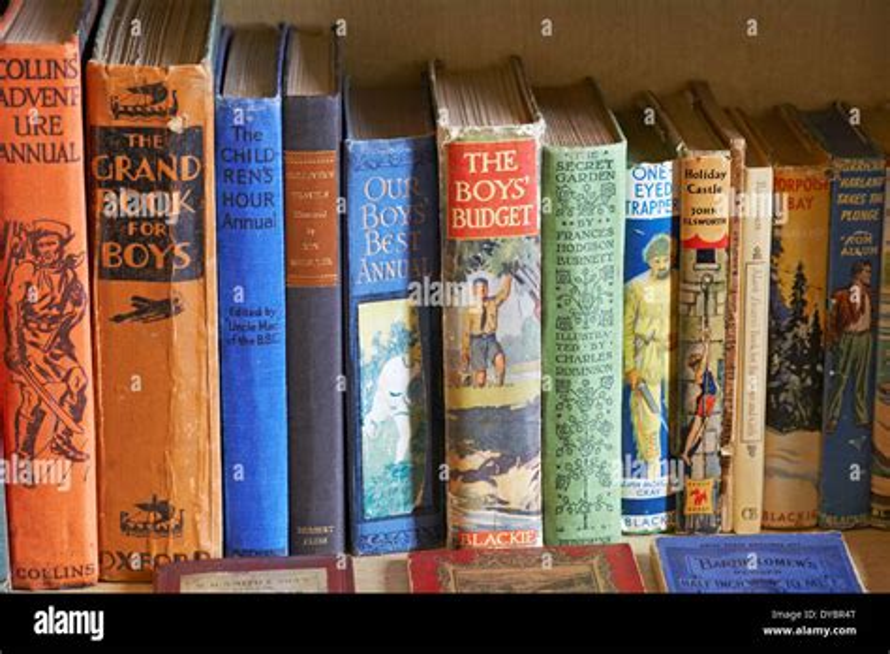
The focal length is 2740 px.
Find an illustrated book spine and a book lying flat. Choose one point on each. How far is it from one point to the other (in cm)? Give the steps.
Illustrated book spine: at (314, 324), depth ≈ 134.5 cm
Book lying flat: at (526, 570), depth ≈ 135.1 cm
Difference across the image ≈ 16.0 cm
Depth difference = 135.1 − 134.5 = 0.6 cm
Distance = √(difference across the image² + depth difference²) = √(16.0² + 0.6²) = 16.0 cm
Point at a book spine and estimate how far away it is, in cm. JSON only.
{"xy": [154, 314], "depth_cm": 132.6}
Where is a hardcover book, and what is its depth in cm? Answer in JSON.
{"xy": [250, 290], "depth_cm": 133.4}
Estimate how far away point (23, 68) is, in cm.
129.0
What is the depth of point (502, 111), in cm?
136.3
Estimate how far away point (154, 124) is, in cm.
130.2
